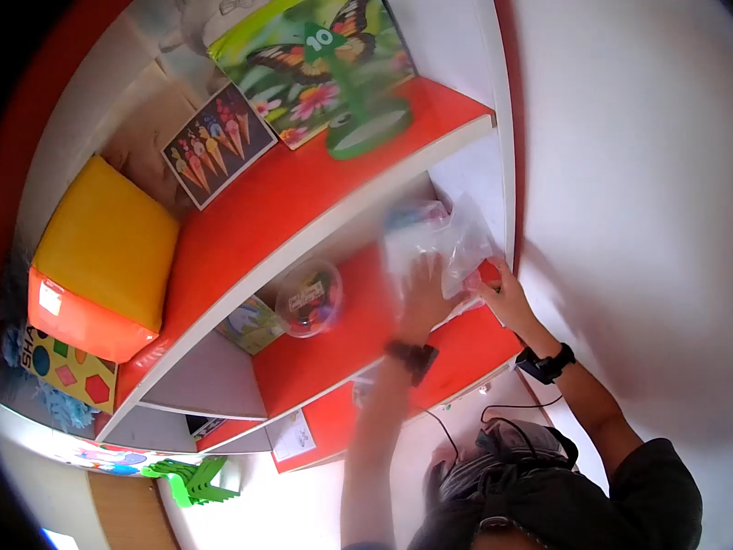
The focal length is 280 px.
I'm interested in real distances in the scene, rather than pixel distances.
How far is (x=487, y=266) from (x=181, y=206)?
52.7 cm

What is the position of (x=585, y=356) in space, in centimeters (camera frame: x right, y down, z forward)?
(38.0, 14.0, 36.8)

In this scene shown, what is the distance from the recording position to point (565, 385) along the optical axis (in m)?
0.303

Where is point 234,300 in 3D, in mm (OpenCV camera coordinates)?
(-125, 23, 244)

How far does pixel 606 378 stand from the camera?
0.998 ft

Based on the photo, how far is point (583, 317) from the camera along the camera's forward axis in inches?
13.26

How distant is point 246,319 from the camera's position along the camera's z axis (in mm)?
623

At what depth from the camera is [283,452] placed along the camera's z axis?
0.914m

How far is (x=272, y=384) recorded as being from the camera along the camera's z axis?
2.058 feet

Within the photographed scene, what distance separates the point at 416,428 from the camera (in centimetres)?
147.3

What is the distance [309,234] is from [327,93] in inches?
6.58

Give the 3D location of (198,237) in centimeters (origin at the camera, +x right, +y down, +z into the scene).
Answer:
(-23.3, -5.3, 33.5)

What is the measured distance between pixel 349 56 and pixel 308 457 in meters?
1.115

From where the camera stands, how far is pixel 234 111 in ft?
1.004

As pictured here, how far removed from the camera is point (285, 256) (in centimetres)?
23.4
